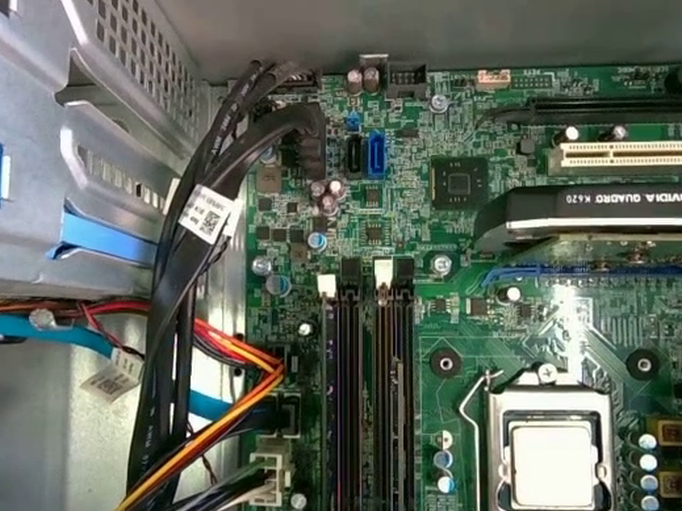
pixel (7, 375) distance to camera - 22 centimetres.
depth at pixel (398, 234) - 21 centimetres.
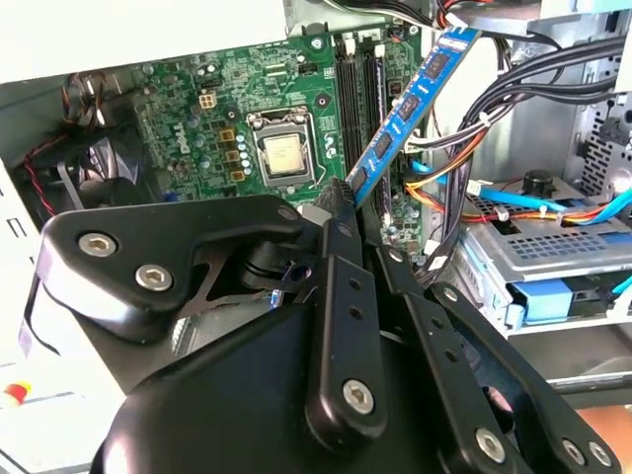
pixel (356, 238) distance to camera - 13 centimetres.
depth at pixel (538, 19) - 16 centimetres.
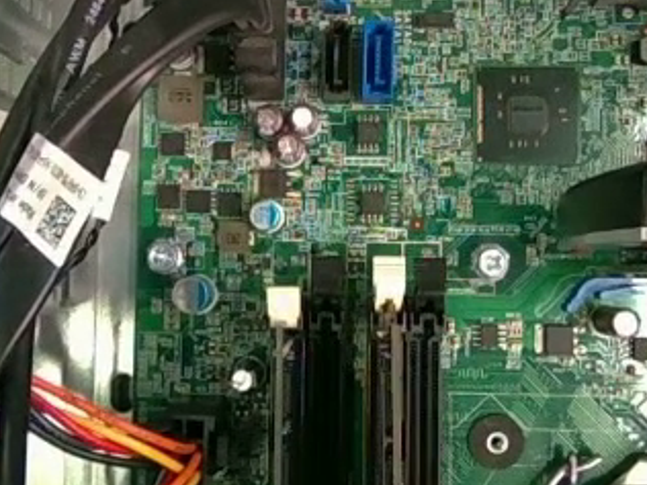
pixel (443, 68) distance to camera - 18 centimetres.
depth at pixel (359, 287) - 18 centimetres.
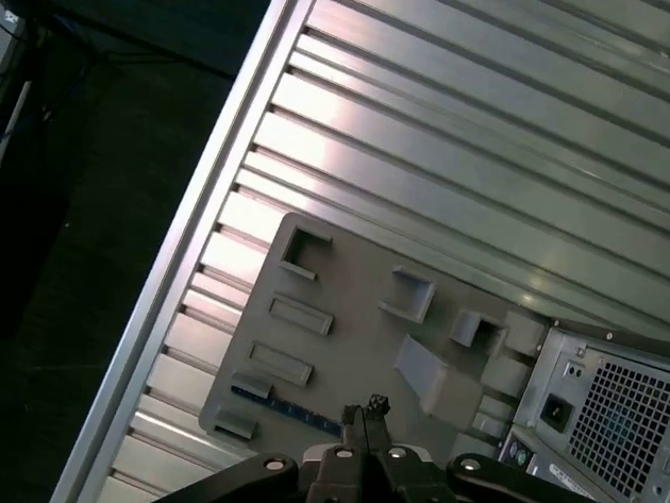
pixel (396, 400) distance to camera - 37 centimetres.
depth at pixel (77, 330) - 115 centimetres.
